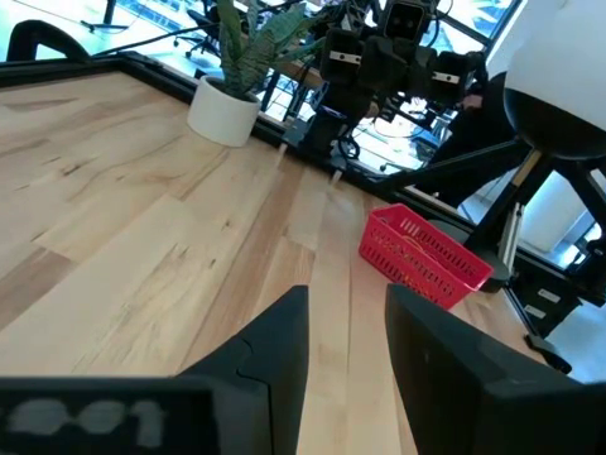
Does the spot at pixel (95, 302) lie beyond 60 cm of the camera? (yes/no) No
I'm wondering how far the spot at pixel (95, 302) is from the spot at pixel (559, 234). 419.7 cm
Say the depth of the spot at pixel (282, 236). 47.1 cm
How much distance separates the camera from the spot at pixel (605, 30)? 47.1 cm
